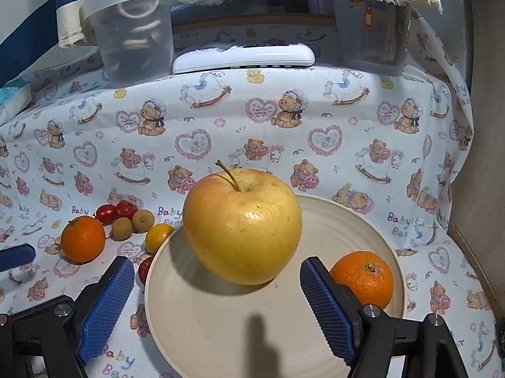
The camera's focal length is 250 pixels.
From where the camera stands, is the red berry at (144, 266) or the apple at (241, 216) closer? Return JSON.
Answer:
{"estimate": "apple"}
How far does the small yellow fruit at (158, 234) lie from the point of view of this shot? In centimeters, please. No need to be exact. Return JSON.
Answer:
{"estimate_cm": 22}
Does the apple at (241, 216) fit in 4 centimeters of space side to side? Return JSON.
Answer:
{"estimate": false}
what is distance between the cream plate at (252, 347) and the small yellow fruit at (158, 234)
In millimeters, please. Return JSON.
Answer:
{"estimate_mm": 129}
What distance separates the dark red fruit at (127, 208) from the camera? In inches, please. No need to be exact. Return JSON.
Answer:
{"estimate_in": 10}
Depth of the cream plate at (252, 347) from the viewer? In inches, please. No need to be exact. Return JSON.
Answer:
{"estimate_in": 6}
